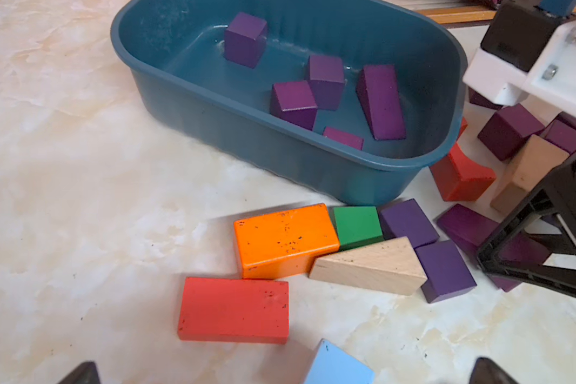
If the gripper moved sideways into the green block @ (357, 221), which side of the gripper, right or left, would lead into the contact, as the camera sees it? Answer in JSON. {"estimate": "right"}
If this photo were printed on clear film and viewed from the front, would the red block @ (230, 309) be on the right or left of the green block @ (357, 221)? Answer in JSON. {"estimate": "left"}
